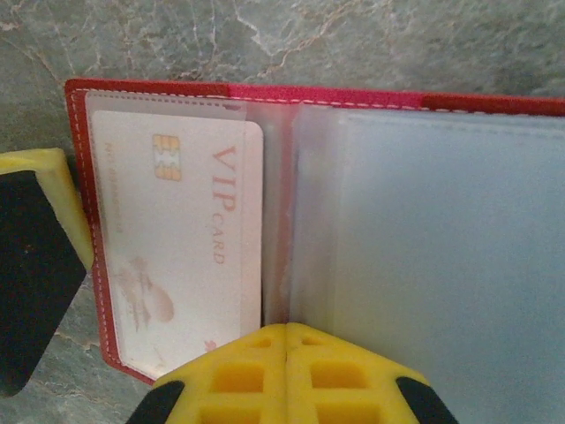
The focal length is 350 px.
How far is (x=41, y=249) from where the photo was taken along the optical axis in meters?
0.088

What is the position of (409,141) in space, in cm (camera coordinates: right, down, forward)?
(2.4, -1.3, 6.7)

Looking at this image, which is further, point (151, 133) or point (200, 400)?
point (151, 133)

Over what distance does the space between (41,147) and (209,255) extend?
0.268 ft

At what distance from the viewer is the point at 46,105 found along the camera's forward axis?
0.381ft

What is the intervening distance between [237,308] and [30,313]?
53 mm

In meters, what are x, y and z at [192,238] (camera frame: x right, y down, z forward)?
(-0.026, 0.008, 0.096)

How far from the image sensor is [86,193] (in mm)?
109

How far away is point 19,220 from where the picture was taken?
81mm

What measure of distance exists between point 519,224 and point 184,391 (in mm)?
67

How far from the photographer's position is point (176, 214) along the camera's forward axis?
96 mm

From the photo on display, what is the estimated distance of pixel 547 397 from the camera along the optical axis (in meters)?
0.069

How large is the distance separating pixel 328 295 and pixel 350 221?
0.80 inches

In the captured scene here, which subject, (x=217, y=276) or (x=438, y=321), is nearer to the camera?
(x=438, y=321)

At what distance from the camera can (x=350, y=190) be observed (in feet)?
0.244

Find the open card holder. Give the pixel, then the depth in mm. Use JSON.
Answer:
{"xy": [266, 93], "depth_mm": 79}

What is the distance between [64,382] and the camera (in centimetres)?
17.0

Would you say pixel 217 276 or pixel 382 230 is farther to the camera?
pixel 217 276
